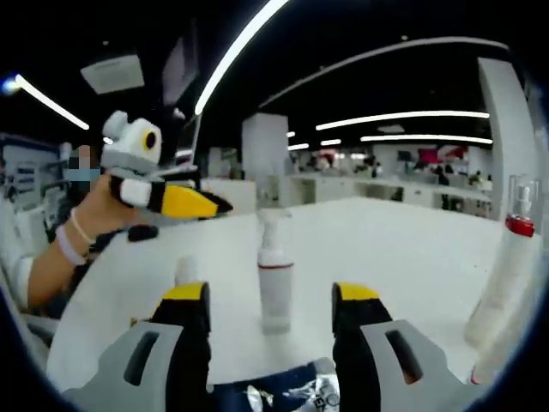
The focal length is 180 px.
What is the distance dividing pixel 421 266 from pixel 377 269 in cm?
9.2

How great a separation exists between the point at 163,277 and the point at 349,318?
0.922ft

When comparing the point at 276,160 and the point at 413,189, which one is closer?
the point at 413,189

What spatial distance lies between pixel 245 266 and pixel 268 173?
4.215 m

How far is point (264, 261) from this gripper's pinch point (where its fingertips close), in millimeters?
24

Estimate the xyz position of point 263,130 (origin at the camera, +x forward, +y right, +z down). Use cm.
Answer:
(434.9, -24.7, -194.4)

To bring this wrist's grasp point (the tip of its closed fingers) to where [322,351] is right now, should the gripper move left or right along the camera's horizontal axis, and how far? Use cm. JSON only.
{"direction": "right", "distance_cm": 3.3}

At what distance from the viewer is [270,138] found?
441.3cm

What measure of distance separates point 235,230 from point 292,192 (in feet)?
10.993

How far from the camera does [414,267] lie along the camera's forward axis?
0.232 m

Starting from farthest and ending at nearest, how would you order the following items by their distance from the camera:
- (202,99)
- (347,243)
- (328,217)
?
(202,99) → (328,217) → (347,243)

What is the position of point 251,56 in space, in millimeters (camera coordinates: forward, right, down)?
(2296, -369, -2569)

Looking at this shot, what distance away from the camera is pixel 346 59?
1935mm

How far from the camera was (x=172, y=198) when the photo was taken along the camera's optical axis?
0.140 meters

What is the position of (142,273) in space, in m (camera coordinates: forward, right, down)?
(0.240, -0.225, 0.113)

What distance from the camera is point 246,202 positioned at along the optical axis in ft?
7.224

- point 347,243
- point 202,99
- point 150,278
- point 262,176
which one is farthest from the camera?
point 262,176

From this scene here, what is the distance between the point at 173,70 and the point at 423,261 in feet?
3.921

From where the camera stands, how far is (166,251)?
0.340m

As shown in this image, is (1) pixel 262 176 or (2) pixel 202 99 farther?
(1) pixel 262 176

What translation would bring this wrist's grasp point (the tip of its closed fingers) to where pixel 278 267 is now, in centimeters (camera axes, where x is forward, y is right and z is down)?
(0.5, -0.8, -1.0)

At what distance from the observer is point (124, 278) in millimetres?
214

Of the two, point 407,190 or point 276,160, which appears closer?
point 407,190

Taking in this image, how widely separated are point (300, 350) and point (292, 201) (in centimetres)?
370.9

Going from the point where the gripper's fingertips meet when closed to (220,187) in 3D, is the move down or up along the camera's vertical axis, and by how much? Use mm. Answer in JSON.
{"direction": "up", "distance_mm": 283}

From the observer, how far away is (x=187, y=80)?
56.5 centimetres

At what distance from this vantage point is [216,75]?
2.378 metres
